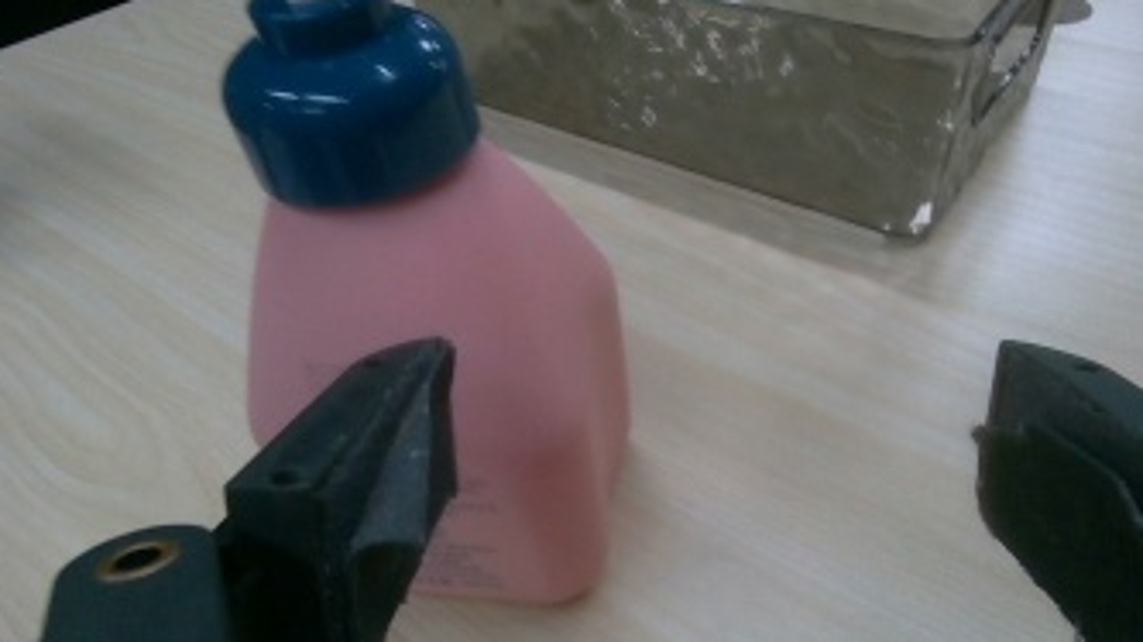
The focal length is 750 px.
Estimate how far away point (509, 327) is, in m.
0.132
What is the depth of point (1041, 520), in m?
0.085
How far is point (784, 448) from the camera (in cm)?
21.6
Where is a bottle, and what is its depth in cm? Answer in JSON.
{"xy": [420, 242], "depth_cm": 12.2}
